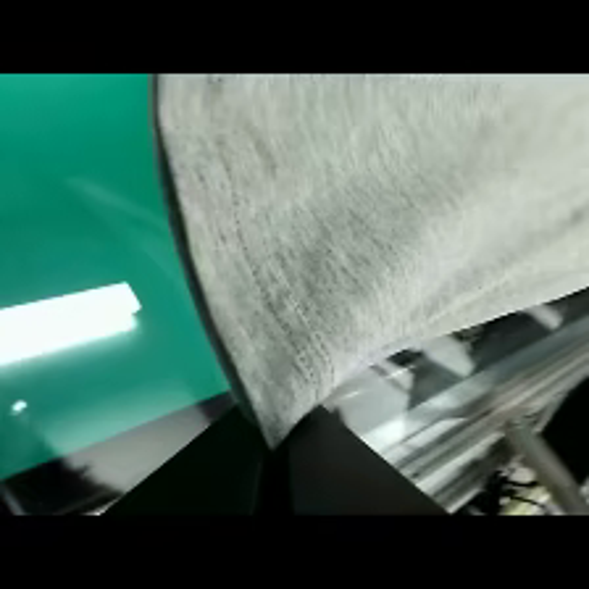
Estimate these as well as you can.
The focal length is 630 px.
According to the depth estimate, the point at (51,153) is 0.182 m from the camera.
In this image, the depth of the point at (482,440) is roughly 0.630 m.
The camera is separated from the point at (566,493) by 0.553 m.
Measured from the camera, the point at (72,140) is 0.184 m away.
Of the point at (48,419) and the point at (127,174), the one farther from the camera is the point at (48,419).
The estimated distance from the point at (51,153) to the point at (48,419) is 0.115 m.
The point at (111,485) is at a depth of 0.306 m.
